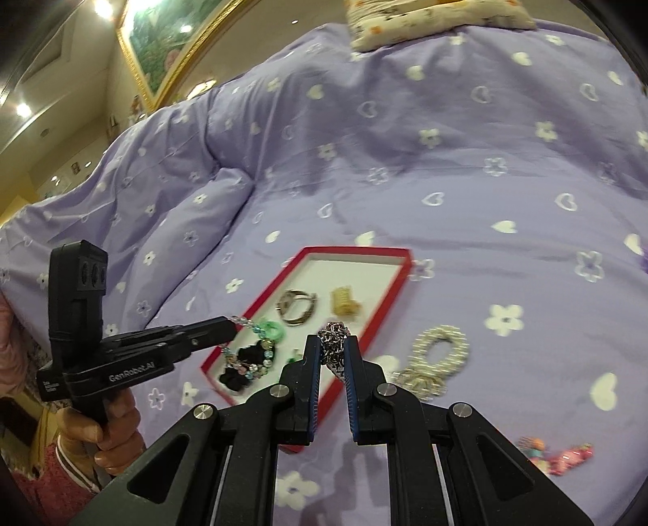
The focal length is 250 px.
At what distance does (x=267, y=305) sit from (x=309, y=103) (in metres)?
0.47

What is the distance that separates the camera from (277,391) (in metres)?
0.08

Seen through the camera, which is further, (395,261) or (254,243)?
(254,243)

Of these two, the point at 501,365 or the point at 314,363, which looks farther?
the point at 501,365

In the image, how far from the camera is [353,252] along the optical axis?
1.316 feet

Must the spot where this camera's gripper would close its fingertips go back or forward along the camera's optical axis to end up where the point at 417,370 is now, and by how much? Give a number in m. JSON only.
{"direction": "forward", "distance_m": 0.090}

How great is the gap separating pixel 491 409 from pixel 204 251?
0.76m

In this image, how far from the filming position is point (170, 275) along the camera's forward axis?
0.61 meters

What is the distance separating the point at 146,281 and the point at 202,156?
21.42 inches

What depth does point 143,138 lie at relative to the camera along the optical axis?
63.7 centimetres

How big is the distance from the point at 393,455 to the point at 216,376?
347mm

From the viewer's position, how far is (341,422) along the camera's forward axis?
21.3 cm

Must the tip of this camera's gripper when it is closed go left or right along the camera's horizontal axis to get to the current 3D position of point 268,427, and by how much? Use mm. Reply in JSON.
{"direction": "left", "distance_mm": 19}

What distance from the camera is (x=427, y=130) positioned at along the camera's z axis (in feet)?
1.33

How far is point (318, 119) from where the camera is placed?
19.67 inches

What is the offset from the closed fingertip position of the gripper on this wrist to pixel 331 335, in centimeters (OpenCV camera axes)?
(0.0, -0.5, 0.3)

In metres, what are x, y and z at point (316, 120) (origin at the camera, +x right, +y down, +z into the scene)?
(-0.030, -0.371, 0.505)

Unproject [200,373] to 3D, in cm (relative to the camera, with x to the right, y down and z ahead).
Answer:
(-20.8, 15.5, 34.4)

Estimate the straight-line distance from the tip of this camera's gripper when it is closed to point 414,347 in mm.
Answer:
144

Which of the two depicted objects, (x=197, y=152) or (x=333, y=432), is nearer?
(x=333, y=432)

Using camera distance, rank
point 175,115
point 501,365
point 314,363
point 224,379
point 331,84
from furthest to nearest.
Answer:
point 175,115, point 331,84, point 224,379, point 501,365, point 314,363

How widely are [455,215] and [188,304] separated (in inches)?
23.48

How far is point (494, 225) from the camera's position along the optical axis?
30.1 cm

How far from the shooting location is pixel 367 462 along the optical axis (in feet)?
0.56

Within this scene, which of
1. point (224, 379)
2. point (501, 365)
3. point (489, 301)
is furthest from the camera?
point (224, 379)

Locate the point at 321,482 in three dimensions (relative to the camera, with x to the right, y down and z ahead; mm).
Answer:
(-7, 178, 162)

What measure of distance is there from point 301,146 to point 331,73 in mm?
205
